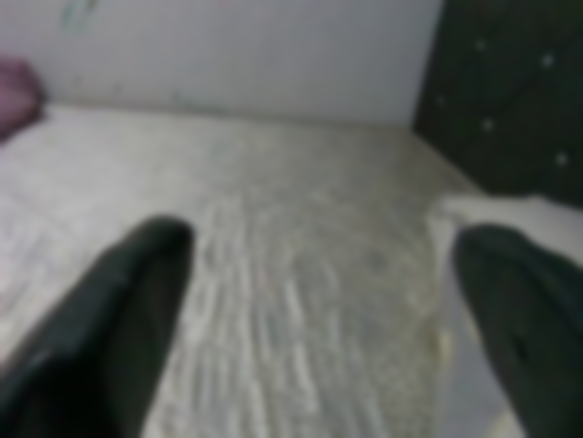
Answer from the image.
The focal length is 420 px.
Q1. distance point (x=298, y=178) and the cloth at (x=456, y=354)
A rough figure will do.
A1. 0.60 meters.

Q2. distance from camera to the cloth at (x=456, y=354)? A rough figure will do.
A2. 0.49 meters.

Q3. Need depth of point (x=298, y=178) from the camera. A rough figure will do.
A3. 1.01 meters.

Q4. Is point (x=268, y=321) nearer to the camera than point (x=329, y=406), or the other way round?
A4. Point (x=329, y=406).

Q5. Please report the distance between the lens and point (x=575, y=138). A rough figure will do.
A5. 0.79 meters.

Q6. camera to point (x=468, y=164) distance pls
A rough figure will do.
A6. 1.12 meters.

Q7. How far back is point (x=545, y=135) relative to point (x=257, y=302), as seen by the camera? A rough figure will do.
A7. 0.25 meters.

